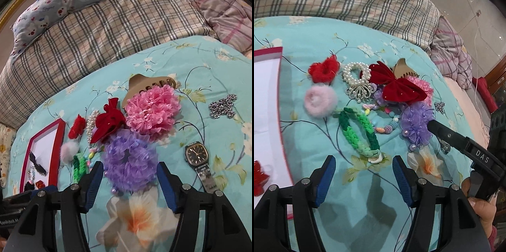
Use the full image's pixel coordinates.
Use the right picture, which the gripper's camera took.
Is the red velvet bow at (396, 85) out past 300 millimetres from the camera? True or false? False
i need the depth for the pink fluffy scrunchie at (320, 101) Depth: 135 millimetres.
I need the actual distance from the red-rimmed white tray at (280, 52) to the surface at (283, 86), not the on-screen one. Roughly 90 millimetres in a straight line.
